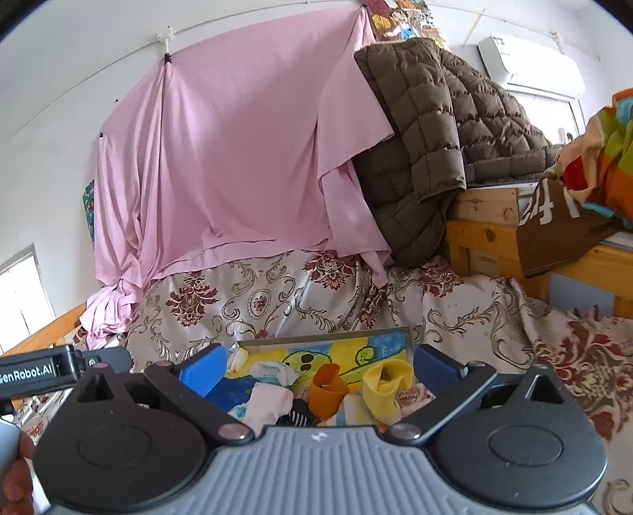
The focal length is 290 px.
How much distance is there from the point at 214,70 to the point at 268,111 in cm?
33.4

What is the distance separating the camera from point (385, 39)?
3.122ft

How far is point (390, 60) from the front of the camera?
0.61 metres

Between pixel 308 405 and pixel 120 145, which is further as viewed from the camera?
pixel 120 145

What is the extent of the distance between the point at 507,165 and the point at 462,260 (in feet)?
0.84

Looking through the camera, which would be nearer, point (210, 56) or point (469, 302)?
point (469, 302)

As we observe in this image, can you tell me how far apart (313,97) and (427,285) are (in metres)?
0.85

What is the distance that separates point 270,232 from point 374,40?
0.89 m

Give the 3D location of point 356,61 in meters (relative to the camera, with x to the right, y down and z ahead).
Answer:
(0.102, -0.615, 0.675)

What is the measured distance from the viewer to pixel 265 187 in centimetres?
101.0

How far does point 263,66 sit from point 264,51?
0.292 feet

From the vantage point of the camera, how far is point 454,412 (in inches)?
2.44

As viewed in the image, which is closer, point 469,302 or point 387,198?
point 469,302

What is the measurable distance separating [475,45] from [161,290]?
5.916 ft

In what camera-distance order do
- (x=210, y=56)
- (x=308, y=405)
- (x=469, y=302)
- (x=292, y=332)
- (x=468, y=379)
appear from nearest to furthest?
1. (x=468, y=379)
2. (x=308, y=405)
3. (x=469, y=302)
4. (x=292, y=332)
5. (x=210, y=56)

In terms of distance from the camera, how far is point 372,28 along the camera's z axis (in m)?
0.93

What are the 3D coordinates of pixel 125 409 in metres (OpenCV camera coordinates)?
(-0.048, 0.033, 0.055)

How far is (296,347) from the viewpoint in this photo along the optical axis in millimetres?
561

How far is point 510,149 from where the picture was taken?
57.6 centimetres

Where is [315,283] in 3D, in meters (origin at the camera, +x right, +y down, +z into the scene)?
(-0.011, 0.018, 0.674)

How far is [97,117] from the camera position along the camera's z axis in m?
0.93

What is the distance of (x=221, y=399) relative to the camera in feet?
1.53

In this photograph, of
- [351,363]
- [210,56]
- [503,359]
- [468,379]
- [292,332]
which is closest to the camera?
[468,379]
